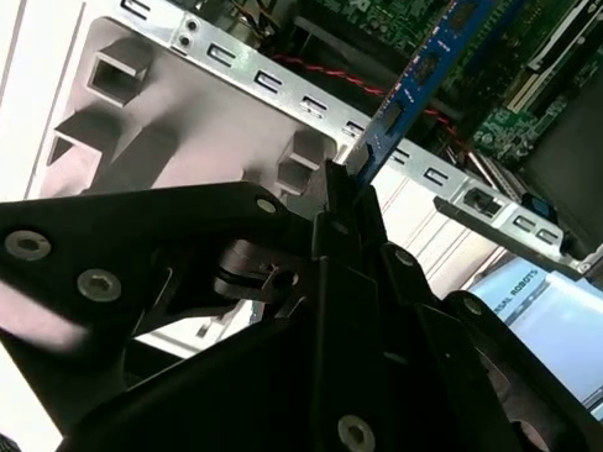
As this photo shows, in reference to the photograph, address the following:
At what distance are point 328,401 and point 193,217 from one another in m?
0.047

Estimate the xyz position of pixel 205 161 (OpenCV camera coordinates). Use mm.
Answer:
(-79, -54, 407)

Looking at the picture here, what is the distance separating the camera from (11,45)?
36.7 cm

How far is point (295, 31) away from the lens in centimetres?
21.3

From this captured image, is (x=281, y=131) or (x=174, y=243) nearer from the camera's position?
(x=174, y=243)

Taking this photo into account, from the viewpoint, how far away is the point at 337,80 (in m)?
0.218

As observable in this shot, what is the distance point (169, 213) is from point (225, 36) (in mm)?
128

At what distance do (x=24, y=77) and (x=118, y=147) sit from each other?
8.6cm

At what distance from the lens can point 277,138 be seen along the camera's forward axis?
1.299 ft

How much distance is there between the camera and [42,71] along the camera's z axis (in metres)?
0.377

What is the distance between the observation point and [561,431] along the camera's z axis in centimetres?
9.8

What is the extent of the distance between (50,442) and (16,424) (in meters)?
0.011

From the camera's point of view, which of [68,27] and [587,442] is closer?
[587,442]

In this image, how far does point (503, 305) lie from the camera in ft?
1.450

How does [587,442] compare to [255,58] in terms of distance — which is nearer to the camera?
[587,442]

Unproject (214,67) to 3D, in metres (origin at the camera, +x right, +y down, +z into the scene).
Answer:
(-0.037, -0.067, 0.206)

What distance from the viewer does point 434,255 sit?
0.454 meters
